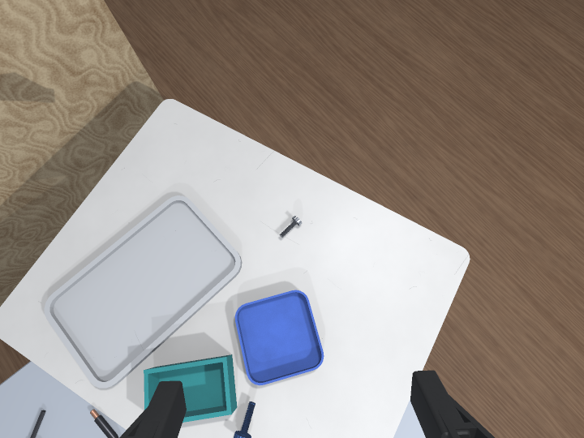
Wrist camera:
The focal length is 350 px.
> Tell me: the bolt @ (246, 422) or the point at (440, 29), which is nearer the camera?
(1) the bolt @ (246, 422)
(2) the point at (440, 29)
1
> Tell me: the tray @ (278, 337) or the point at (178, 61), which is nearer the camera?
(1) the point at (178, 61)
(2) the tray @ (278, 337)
2
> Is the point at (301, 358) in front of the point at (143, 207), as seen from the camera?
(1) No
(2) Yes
2
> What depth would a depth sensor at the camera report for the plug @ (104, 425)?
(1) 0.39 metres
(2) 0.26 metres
1
